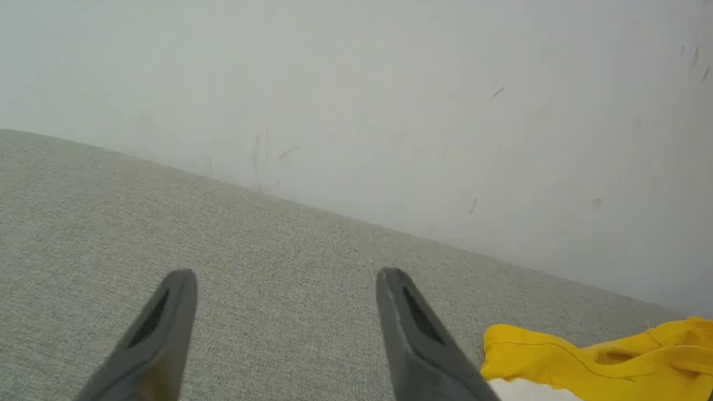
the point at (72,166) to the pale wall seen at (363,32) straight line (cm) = 31.0
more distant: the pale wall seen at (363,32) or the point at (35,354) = pale wall seen at (363,32)
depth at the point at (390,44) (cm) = 49.5
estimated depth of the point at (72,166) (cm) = 37.9
